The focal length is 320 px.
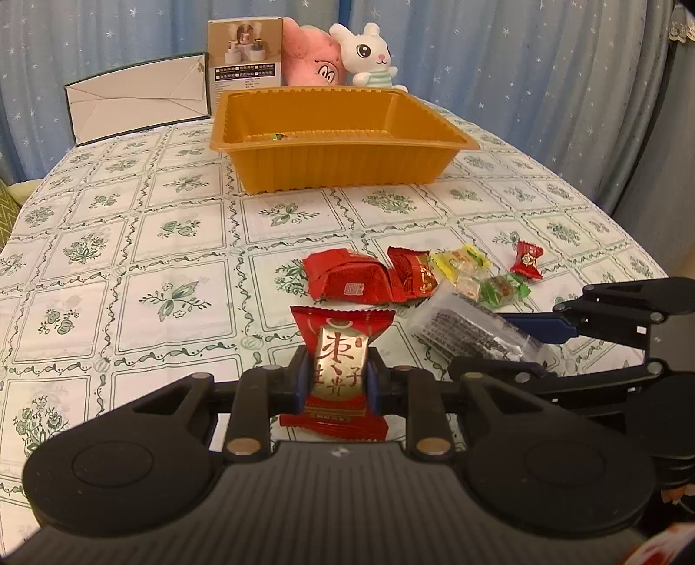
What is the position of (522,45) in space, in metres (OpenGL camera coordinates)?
(0.548, 0.685, -0.667)

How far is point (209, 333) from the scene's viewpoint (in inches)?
7.46

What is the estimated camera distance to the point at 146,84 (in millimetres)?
412

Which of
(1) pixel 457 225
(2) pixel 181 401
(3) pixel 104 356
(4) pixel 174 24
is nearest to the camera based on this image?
(2) pixel 181 401

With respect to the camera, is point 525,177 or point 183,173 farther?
point 525,177

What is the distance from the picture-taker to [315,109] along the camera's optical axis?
421 millimetres

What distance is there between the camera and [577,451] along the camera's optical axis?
1.86 inches

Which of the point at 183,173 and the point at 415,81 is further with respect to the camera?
the point at 415,81

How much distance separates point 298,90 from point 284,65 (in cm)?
20.3

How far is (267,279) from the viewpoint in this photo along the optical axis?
0.228m

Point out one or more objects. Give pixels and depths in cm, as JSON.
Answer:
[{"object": "worktop", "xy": [130, 243], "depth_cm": 24.4}]

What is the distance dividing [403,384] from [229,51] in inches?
23.29

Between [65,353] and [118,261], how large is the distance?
0.094m

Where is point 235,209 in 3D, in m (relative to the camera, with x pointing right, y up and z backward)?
(-0.098, 0.062, -0.292)

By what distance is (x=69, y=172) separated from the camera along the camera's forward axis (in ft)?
1.114

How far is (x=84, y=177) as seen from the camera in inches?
12.83

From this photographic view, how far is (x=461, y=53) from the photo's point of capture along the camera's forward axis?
73.9cm

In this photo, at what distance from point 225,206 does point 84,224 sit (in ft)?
0.528
